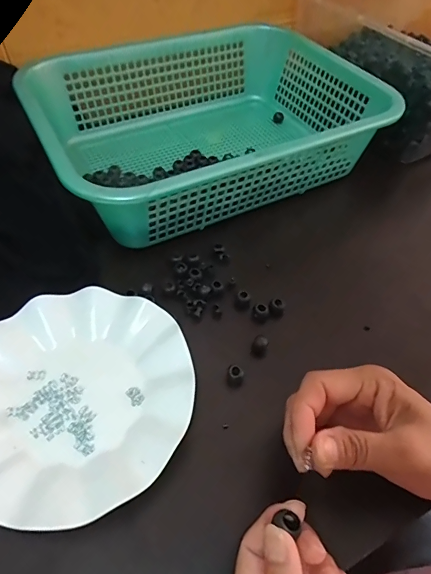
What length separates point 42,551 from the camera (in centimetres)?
25.6

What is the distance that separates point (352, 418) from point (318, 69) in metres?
0.464

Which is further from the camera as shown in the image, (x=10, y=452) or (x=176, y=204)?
(x=176, y=204)

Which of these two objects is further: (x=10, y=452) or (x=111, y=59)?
(x=111, y=59)

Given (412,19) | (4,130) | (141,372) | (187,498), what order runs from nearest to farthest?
(187,498)
(141,372)
(4,130)
(412,19)

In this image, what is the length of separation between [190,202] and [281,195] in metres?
0.132

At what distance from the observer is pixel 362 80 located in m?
0.473

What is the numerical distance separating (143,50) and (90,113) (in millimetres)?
107

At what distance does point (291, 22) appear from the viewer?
592 mm

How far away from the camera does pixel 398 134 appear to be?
51.0cm

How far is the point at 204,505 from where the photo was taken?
0.917 feet

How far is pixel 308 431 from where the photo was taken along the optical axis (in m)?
0.229

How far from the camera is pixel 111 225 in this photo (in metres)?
0.391

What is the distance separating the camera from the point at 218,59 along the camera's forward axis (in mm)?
567

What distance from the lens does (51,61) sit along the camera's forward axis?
0.465 metres

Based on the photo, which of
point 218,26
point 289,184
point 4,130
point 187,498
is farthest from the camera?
point 218,26

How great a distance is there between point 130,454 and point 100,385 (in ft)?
0.213

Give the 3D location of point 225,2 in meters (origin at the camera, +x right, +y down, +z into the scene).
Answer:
(0.014, -0.390, 0.534)

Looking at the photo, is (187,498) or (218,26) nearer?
(187,498)

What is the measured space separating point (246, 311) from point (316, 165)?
0.629 feet

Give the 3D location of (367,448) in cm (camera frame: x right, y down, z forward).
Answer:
(8.7, 9.2, 22.3)

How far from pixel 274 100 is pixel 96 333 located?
18.12 inches

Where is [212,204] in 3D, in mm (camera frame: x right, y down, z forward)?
(-3, -86, 407)
